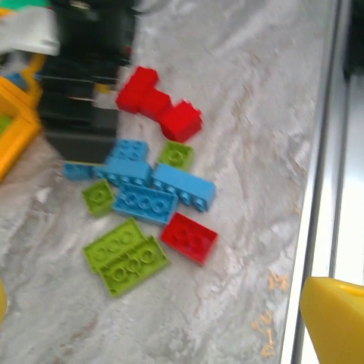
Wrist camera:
Query: The aluminium rail at (349, 151) - right of the hand or not?
Result: yes
Query: How far ahead along the tool axis is the aluminium rail at (349, 151) from the TCP, in cm?
Result: 22.7
